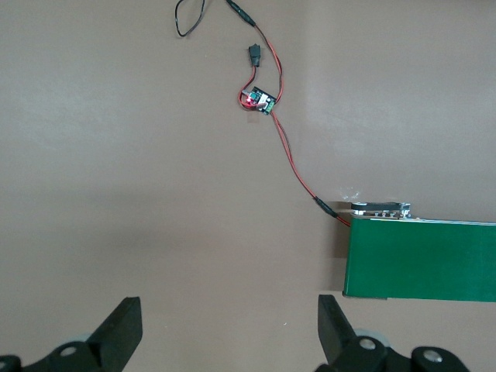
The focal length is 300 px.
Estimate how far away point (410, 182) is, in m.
0.601
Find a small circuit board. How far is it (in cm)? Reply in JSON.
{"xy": [259, 98], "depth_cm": 56.3}
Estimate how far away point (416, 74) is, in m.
0.573
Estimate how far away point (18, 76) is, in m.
0.557
